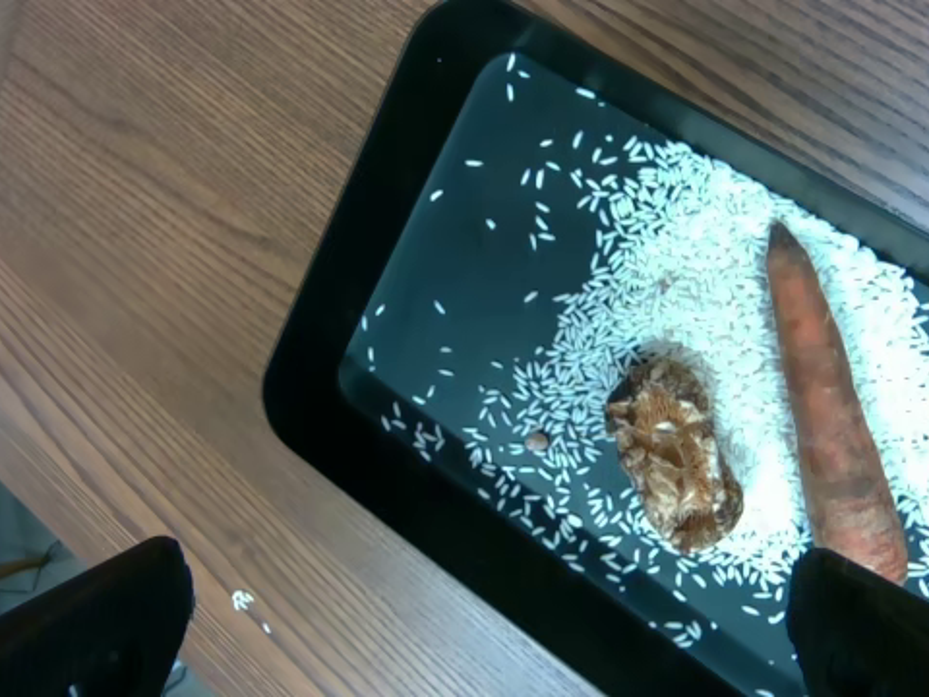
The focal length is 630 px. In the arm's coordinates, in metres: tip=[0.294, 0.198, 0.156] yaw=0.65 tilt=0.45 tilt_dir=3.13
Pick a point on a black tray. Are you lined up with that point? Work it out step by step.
Black tray: pixel (419, 494)
Going straight down, the gripper lands at: (628, 377)
Gap right in the picture ≈ -0.088 m
Gap up in the picture ≈ -0.061 m
Picture right, in the arm's axes = (cos(yaw), sin(yaw)) = (cos(0.65), sin(0.65)) = (0.796, 0.605)
Picture up, in the arm's axes = (-sin(yaw), cos(yaw)) = (-0.605, 0.796)
Move = gap right · picture right + gap up · picture up = -0.088 · (0.796, 0.605) + (-0.061) · (-0.605, 0.796) = (-0.033, -0.102) m
Target = tip + move = (0.294, 0.198) + (-0.033, -0.102) = (0.261, 0.096) m
Length of the move = √((-0.033)² + (-0.102)²) = 0.107 m
Lined up (within 0.02 m)? 0.107 ≥ 0.02, so no
